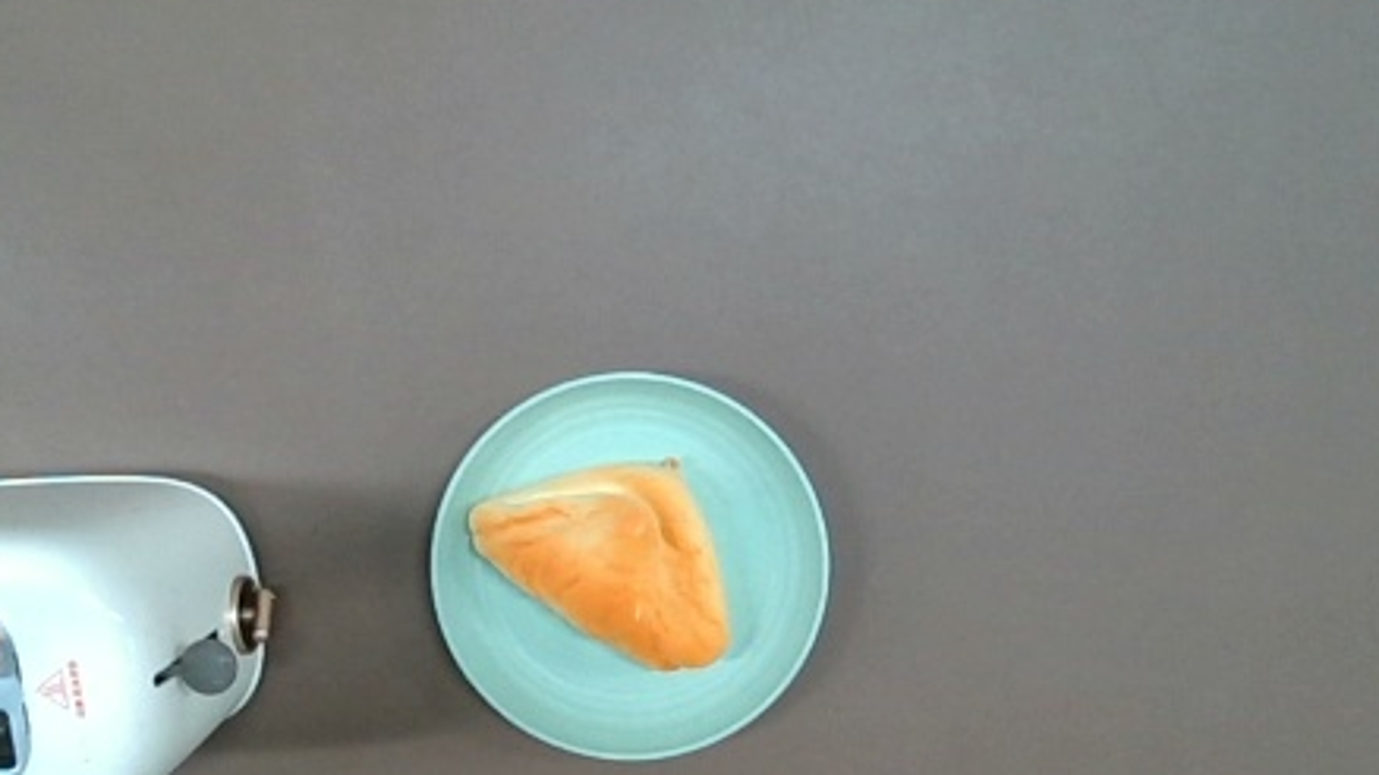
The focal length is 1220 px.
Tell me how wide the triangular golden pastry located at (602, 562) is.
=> About 9 centimeters
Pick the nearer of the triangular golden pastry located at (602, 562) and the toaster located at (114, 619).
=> The toaster
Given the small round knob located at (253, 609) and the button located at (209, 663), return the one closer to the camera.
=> The button
